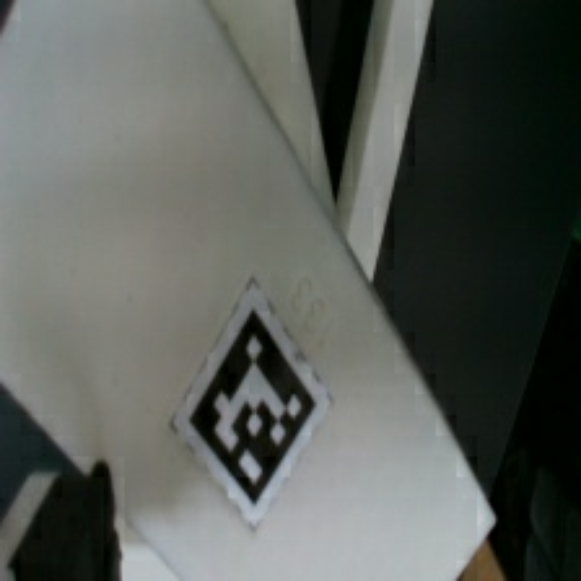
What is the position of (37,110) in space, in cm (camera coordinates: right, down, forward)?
(-4.4, -1.7, 7.0)

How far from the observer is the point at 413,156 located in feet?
0.848

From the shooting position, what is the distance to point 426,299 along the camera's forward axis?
0.281 m

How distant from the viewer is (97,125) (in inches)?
2.85

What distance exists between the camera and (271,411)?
0.293ft

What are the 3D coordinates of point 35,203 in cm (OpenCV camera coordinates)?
(-4.6, -0.8, 7.3)

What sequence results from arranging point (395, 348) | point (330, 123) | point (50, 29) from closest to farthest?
1. point (50, 29)
2. point (395, 348)
3. point (330, 123)

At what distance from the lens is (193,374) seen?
0.085 meters

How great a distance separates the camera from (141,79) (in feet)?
0.237

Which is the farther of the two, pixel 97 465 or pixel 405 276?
pixel 405 276

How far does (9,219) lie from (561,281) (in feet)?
1.116

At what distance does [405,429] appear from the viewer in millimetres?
96

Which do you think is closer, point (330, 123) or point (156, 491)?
point (156, 491)

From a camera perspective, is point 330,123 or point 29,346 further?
point 330,123

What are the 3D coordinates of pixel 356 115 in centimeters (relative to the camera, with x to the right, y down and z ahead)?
(3.6, -5.6, 24.0)

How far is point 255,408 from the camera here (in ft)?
0.291

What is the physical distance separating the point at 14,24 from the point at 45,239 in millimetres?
21

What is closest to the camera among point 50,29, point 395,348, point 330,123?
point 50,29

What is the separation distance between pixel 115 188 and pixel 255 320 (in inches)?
1.17

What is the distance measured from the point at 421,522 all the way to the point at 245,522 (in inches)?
1.72

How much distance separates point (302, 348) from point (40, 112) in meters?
0.054

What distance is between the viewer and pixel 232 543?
9.4 centimetres

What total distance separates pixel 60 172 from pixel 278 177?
3.9 cm
